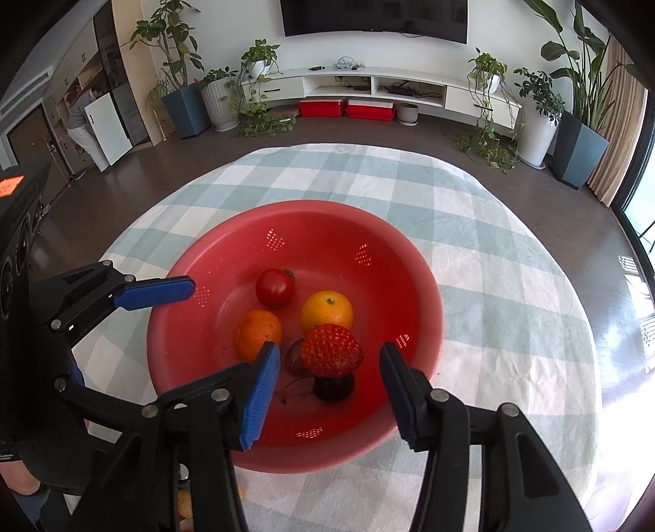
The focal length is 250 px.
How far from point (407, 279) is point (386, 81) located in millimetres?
1979

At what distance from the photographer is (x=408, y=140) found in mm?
1373

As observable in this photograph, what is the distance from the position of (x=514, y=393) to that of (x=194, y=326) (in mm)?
262

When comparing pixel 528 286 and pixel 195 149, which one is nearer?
pixel 528 286

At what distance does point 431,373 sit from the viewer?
4.55 inches

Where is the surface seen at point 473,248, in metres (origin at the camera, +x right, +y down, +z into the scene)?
(0.154, -0.039, 0.234)

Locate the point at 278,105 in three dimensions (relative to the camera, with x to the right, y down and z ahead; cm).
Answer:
(-43.2, -157.1, 176.2)

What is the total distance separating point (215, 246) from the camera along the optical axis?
0.19 meters

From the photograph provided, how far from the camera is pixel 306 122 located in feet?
5.39

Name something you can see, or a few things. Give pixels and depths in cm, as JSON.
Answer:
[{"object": "dark fruit", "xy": [334, 387], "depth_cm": 15.0}, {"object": "strawberry", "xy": [332, 356], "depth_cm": 12.8}, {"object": "red colander bowl", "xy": [409, 287], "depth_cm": 15.7}, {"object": "deeper orange mandarin", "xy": [256, 334], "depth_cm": 16.5}]

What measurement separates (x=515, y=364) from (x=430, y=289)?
0.12 m

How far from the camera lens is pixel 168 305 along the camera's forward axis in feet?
0.51

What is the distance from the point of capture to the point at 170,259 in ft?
0.84

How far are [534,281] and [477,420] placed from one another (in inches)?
8.96

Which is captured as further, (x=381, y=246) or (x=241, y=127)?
(x=241, y=127)

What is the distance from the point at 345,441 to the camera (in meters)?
0.10

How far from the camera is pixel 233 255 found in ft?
0.67

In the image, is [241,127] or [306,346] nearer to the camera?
[306,346]
